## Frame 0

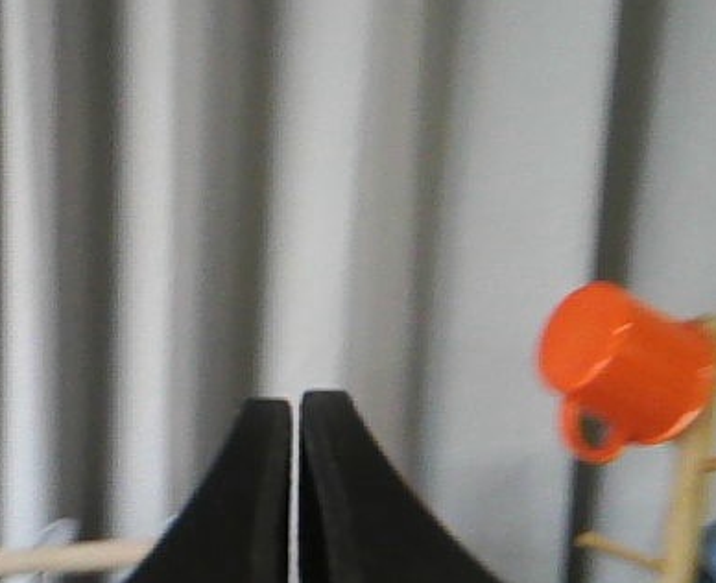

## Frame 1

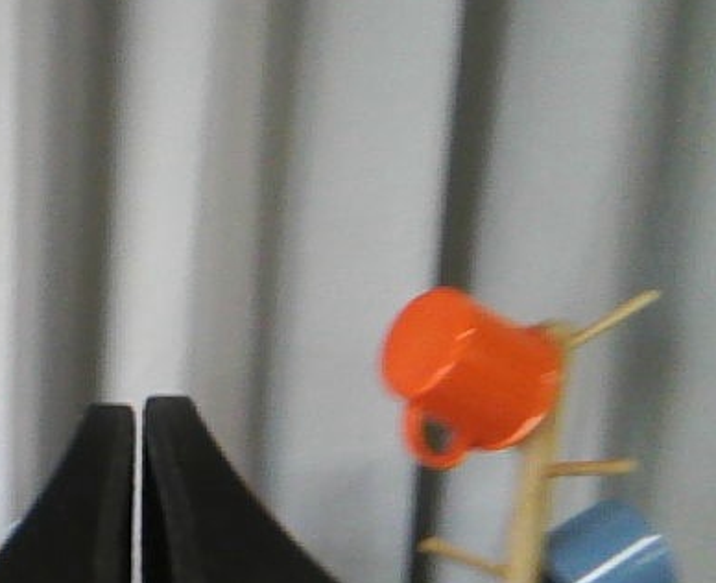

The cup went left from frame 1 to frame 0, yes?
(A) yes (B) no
B

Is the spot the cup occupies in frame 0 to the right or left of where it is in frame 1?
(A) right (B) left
A

